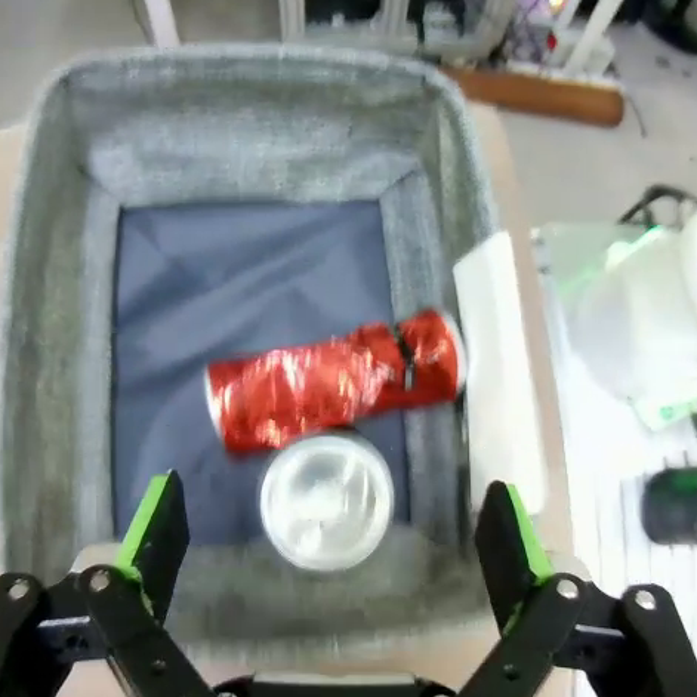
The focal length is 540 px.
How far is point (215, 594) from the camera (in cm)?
25.3
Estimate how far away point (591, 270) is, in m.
0.47
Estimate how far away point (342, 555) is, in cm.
18.8
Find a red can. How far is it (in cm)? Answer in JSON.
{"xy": [333, 385], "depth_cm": 25.3}
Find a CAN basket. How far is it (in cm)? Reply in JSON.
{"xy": [59, 298], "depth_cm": 27.0}
